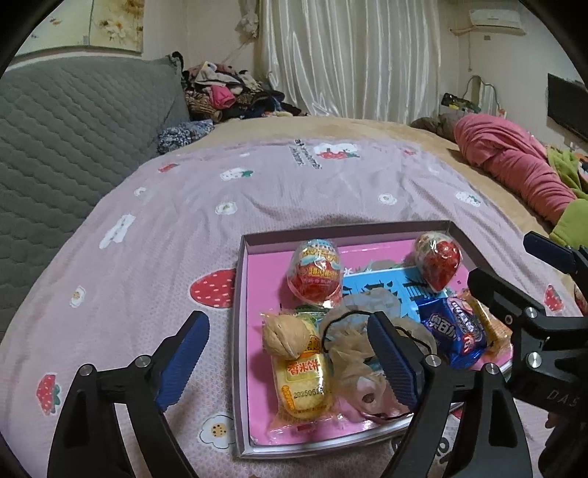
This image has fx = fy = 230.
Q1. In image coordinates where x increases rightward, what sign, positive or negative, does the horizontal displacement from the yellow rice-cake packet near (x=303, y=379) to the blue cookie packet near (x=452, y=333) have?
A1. Positive.

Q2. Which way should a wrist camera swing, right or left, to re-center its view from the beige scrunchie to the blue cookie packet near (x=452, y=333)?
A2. Right.

